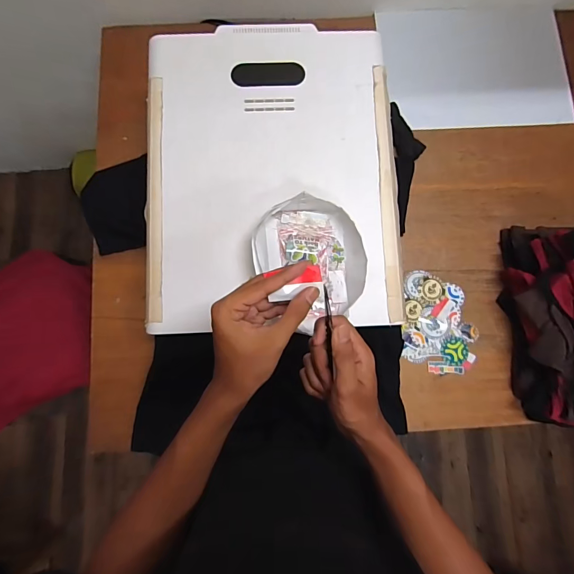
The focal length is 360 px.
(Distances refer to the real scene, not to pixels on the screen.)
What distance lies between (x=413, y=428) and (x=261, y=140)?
1.954ft

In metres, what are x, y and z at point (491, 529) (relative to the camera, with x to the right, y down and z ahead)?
(0.780, 0.920, 1.462)

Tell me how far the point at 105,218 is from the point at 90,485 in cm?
118.4

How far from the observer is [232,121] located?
576 mm

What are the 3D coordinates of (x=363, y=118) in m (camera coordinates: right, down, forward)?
(0.127, -0.280, 0.587)

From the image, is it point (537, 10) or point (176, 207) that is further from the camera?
point (537, 10)

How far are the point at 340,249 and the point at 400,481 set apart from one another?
31.2 centimetres

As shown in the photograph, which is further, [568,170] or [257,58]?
[568,170]

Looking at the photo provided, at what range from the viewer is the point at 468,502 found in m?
1.47

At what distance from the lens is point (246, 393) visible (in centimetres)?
35.0

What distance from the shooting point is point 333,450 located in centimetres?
53.7

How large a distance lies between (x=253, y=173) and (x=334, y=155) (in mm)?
136

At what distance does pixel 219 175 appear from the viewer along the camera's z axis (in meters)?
0.56

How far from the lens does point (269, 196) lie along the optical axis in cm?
56.8

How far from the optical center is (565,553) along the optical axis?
1.45m

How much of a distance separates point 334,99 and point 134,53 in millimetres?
515

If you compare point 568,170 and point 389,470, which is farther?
point 568,170

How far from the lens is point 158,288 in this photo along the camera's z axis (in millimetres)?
555

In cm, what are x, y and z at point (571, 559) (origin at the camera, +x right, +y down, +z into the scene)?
(106.9, 101.7, 145.5)

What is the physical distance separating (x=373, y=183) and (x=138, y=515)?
524mm

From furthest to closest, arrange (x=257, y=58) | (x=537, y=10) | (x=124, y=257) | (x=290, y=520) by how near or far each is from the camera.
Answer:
(x=537, y=10), (x=124, y=257), (x=257, y=58), (x=290, y=520)

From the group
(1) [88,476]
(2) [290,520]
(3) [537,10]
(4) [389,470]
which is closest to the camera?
(4) [389,470]

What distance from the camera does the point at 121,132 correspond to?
0.74m
